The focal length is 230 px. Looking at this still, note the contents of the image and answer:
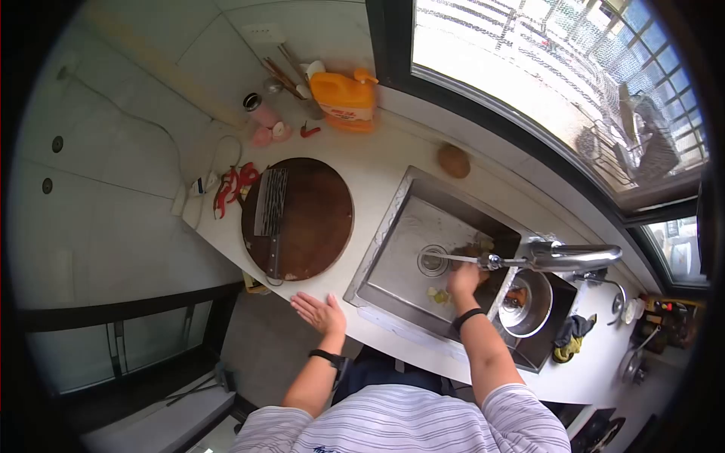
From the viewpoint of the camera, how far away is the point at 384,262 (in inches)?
31.14

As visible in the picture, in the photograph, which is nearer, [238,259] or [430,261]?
[238,259]

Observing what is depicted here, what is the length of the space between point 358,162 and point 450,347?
597 millimetres

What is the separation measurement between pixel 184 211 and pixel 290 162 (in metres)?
0.47

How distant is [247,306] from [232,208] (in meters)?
1.01

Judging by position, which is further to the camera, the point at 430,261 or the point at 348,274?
the point at 430,261

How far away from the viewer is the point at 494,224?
731 mm

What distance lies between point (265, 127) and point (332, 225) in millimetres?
404

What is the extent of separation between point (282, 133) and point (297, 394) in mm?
694

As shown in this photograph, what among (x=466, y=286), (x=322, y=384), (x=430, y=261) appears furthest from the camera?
(x=430, y=261)

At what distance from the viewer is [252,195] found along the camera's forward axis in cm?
62.8

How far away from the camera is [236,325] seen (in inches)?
54.63

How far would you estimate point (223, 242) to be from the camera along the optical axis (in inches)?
26.25

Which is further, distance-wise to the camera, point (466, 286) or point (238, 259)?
point (238, 259)

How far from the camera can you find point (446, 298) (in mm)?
760

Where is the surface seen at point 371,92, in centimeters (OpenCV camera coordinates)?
(2.2, -29.3, 47.0)

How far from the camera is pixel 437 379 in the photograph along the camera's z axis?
0.51 m

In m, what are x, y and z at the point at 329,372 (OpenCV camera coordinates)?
(-0.072, 0.340, 0.444)

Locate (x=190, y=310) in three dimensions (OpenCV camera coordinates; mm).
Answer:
(-1109, 573, 1129)

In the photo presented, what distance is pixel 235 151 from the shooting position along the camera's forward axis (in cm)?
68.7

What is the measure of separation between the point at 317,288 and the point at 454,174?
1.585ft

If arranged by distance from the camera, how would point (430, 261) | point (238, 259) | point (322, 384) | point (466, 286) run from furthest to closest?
point (430, 261), point (238, 259), point (466, 286), point (322, 384)

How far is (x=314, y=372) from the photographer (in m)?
0.42
